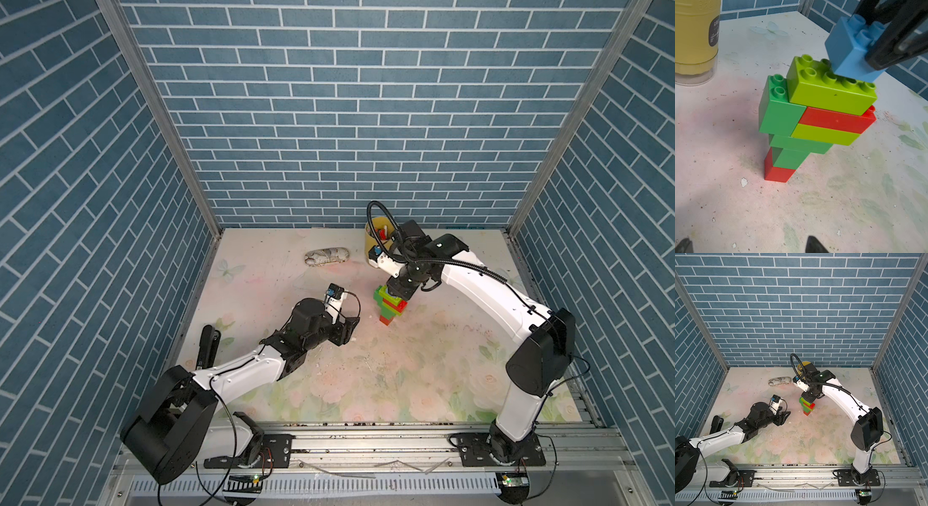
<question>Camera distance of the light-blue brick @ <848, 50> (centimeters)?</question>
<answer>11.6cm</answer>
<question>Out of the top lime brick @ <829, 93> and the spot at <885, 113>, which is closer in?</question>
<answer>The top lime brick @ <829, 93></answer>
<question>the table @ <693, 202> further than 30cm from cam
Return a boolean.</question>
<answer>False</answer>
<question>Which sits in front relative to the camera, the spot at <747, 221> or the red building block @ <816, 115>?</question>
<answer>The red building block @ <816, 115></answer>
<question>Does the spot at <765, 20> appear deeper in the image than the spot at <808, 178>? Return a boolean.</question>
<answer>True</answer>
